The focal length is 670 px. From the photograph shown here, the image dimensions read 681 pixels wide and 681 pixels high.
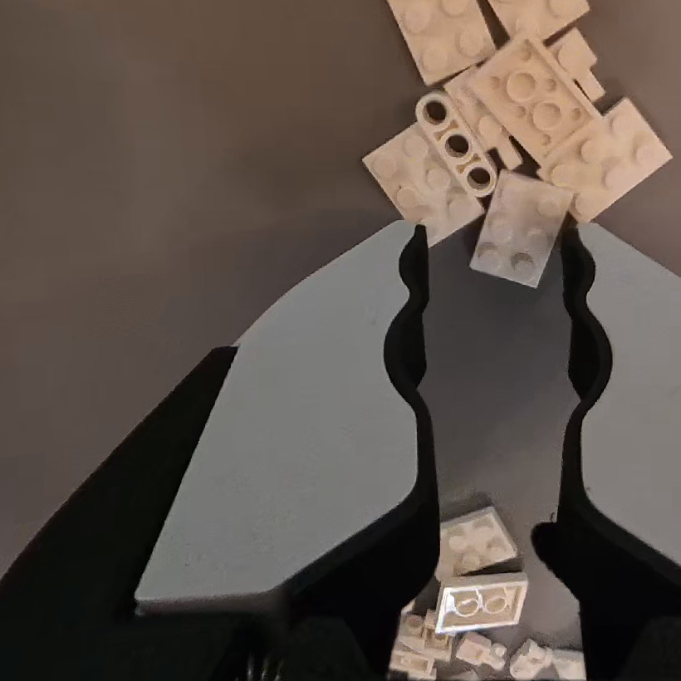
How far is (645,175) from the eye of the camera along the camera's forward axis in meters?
0.13

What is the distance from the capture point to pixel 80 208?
0.17 m

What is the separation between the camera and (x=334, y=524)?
74mm

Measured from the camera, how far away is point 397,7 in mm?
126

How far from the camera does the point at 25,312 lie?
187 millimetres

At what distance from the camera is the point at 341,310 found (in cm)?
10.5

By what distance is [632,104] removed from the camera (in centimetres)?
12.1

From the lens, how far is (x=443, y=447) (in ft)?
0.58

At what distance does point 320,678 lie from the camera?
2.42 inches
